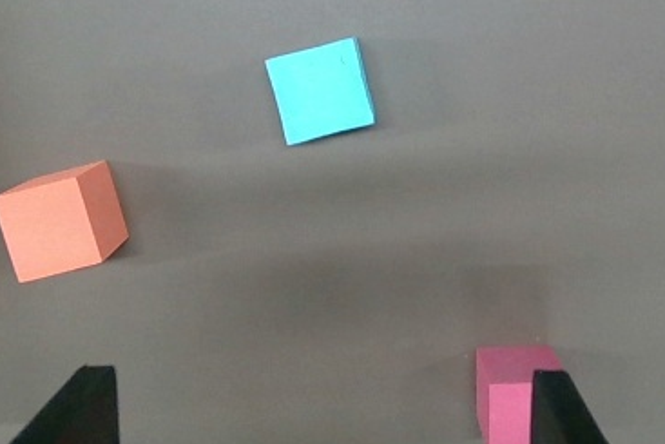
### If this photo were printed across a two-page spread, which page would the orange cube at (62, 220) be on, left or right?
Left

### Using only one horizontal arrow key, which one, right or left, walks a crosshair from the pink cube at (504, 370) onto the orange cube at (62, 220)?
Left

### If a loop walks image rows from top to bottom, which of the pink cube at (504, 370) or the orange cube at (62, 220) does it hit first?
The orange cube

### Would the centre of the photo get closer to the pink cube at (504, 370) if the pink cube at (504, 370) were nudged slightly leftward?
Yes

